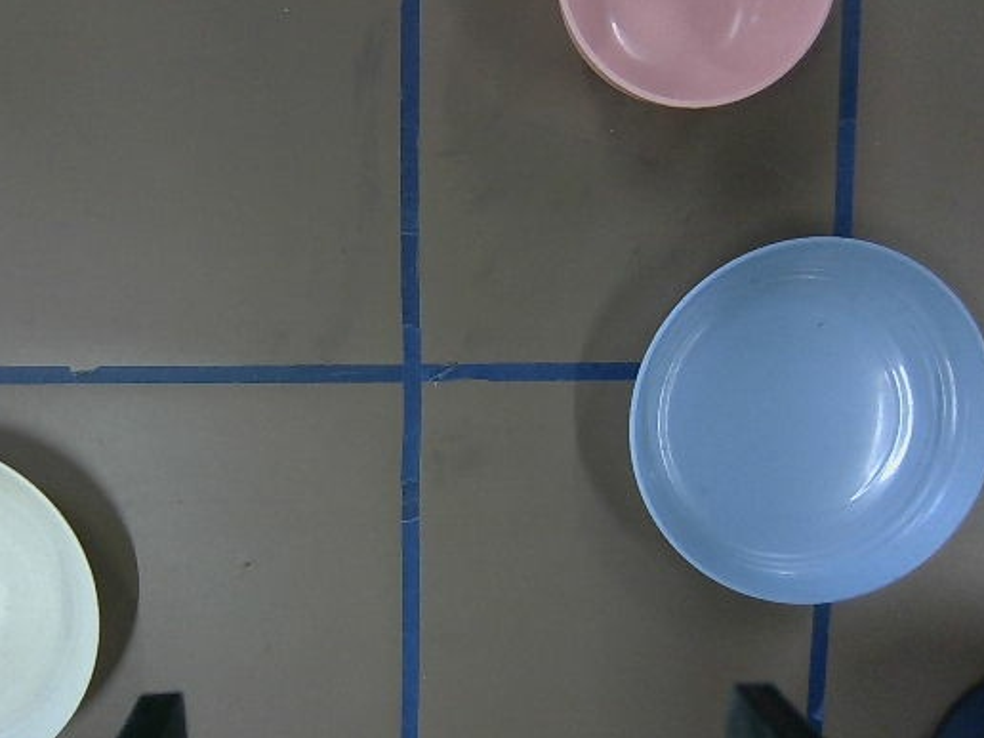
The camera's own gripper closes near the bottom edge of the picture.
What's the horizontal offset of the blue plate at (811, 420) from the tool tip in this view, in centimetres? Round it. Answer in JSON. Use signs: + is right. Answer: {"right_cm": 23}
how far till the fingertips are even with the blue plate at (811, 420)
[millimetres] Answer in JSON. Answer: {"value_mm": 341}
